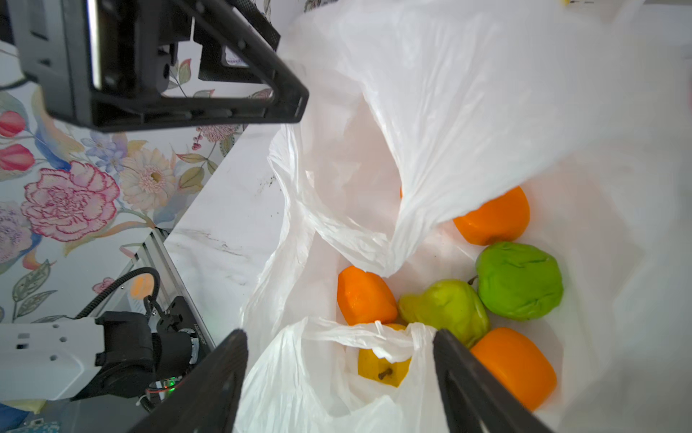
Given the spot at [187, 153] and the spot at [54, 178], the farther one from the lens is the spot at [187, 153].
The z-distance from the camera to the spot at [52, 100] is 83 millimeters.
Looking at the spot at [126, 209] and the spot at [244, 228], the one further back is the spot at [126, 209].
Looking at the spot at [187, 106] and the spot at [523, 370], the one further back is the spot at [523, 370].
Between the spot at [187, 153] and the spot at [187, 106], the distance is 567 millimeters.
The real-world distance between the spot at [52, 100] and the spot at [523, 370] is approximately 309 millimeters.
